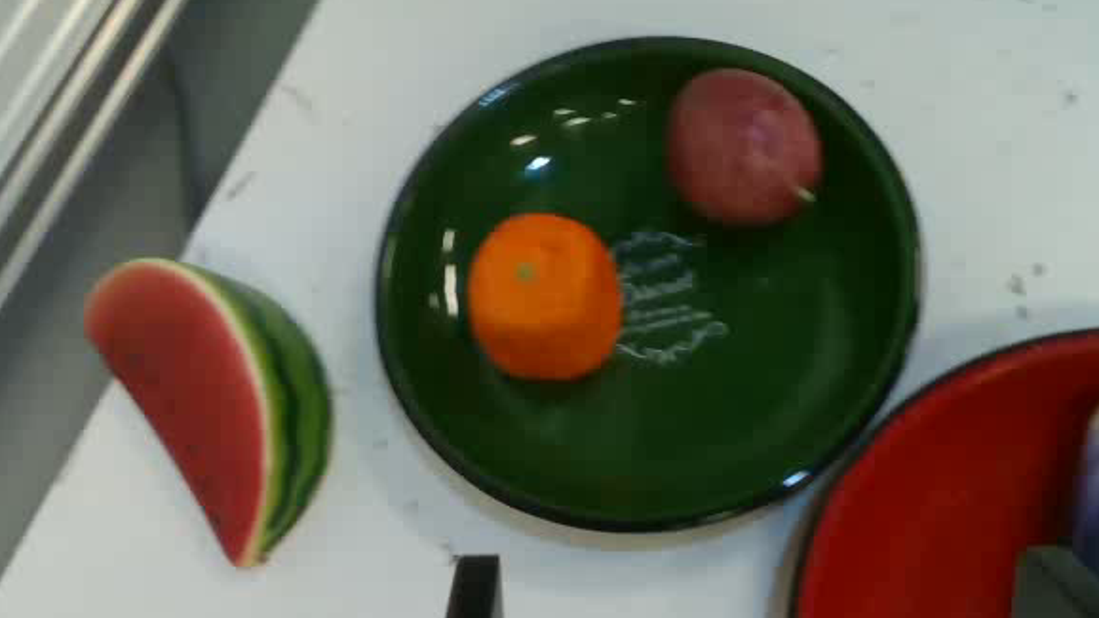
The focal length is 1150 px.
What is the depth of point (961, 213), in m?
0.49
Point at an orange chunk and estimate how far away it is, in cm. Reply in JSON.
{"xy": [544, 293], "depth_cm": 45.1}
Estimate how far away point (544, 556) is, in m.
0.46
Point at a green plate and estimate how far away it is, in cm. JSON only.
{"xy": [693, 442], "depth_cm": 46.7}
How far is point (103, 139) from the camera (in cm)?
62.9
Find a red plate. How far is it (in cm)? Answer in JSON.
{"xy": [921, 594], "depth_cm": 42.7}
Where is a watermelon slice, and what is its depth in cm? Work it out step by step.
Location: (215, 405)
Opposite edges: (148, 259), (305, 507)
Size in the image = √((305 − 148)² + (507 − 259)²) = 294 px
True size ≈ 12.4 cm
Depth = focal length × true size / size in the image = 1150 × 12.4 / 294 = 48.5 cm
